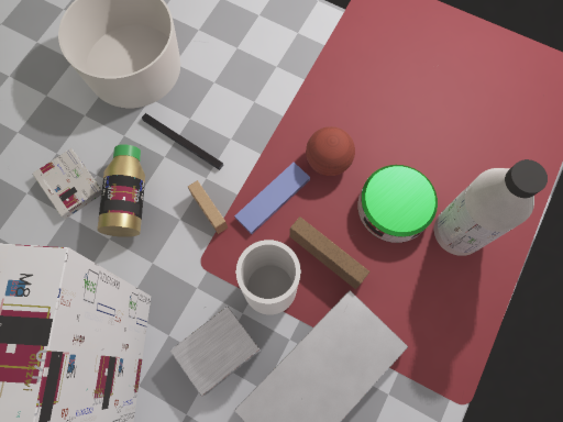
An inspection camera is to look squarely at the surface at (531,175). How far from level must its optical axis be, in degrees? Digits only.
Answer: 90
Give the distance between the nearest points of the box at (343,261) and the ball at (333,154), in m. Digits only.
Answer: 0.06
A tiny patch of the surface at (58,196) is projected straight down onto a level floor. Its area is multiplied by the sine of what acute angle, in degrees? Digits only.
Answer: 90
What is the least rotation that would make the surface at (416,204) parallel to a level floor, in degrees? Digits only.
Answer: 0
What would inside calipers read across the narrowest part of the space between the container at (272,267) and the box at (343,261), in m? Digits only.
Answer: 0.03
